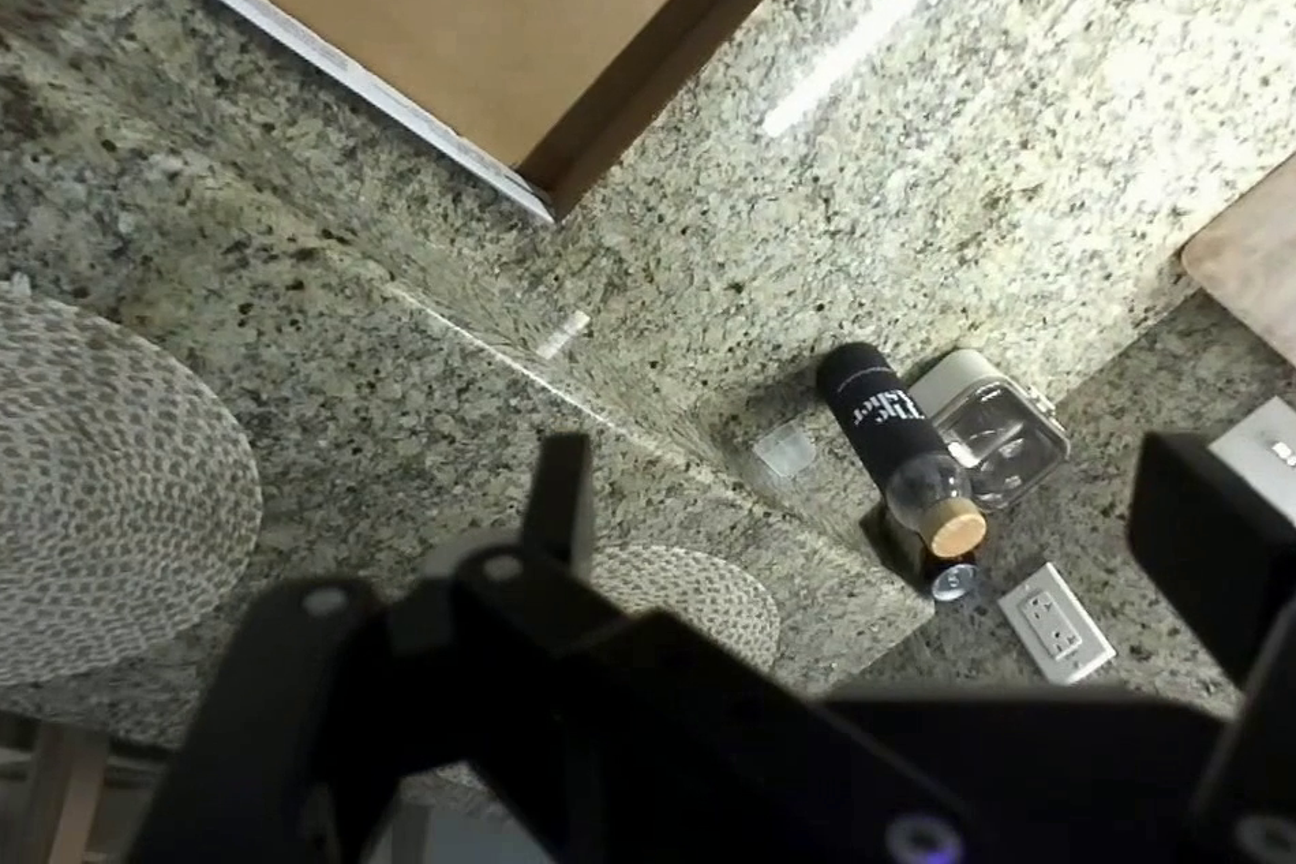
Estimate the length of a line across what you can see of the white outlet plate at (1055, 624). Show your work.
Real span ≈ 7.2 cm
Edge pixels: (1025, 649), (1084, 607)
Apparent span = √((1084 - 1025)² + (649 - 607)²) = 72 px
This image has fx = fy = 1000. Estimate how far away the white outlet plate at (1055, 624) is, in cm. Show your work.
Distance = focal length · real span / apparent span = 1000 · 7.2 / 72 = 100.0 cm
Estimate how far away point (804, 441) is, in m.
1.04
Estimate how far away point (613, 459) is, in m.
0.82
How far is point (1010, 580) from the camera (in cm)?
106.3
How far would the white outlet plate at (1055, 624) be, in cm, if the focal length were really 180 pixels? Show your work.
Distance = focal length · real span / apparent span = 180 · 7.2 / 72 = 18.0 cm
